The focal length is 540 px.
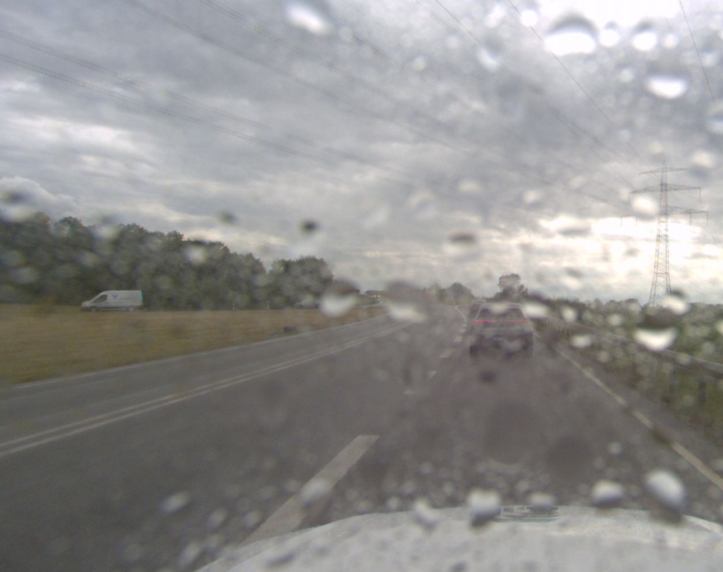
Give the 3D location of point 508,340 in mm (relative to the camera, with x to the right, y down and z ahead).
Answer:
(3759, 1359, 13352)

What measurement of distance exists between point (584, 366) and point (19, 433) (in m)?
9.84

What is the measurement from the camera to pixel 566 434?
5779 mm

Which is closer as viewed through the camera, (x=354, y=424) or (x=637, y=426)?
(x=637, y=426)

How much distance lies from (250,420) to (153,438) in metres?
1.16

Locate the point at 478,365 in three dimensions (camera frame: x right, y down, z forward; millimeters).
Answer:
(3004, 1987, 13454)

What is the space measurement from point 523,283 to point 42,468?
10.1 m

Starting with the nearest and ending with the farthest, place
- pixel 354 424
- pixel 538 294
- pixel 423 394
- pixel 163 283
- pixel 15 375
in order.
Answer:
pixel 354 424 < pixel 423 394 < pixel 538 294 < pixel 15 375 < pixel 163 283

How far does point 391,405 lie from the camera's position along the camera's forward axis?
821 cm

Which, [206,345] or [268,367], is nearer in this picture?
[268,367]

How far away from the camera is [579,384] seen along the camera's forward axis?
30.6ft

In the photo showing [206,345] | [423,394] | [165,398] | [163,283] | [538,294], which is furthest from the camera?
[163,283]

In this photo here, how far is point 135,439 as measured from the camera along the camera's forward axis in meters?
7.28

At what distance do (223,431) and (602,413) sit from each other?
4.88 meters

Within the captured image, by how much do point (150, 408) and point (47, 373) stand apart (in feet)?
25.9

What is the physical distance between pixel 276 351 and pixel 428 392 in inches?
427

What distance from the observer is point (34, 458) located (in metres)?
6.81

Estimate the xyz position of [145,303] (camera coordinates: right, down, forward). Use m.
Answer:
(-22.40, 2.01, 68.62)

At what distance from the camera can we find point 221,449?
656cm

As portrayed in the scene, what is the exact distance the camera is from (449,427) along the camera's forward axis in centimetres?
658

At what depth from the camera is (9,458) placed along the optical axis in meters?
6.95

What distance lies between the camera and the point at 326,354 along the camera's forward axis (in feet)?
57.5
